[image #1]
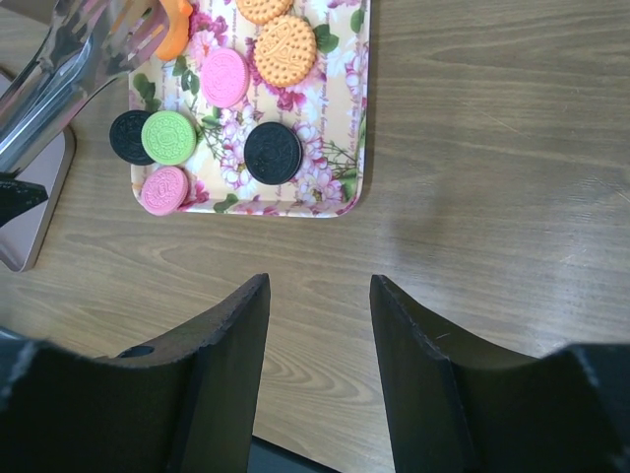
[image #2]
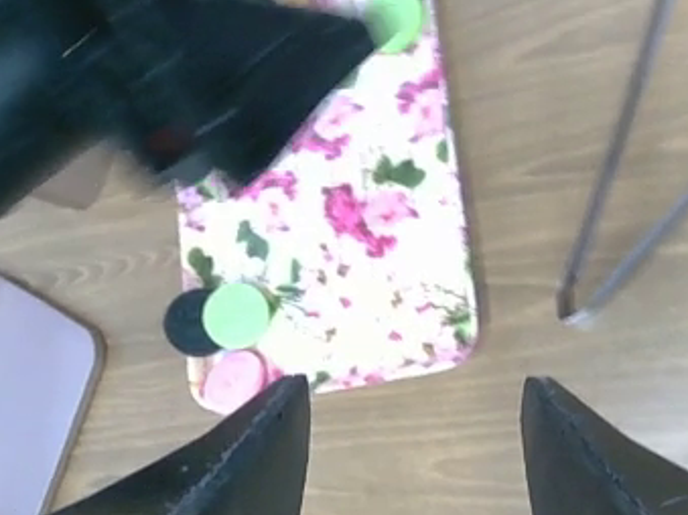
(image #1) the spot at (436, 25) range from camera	24.8 centimetres
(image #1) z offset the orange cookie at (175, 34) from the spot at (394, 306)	19.0 centimetres
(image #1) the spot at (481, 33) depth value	23.9 centimetres
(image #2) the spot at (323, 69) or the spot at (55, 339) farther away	the spot at (55, 339)
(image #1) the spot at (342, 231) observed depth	28.7 centimetres
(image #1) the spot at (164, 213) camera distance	32.1 centimetres
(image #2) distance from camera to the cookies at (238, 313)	53.5 centimetres
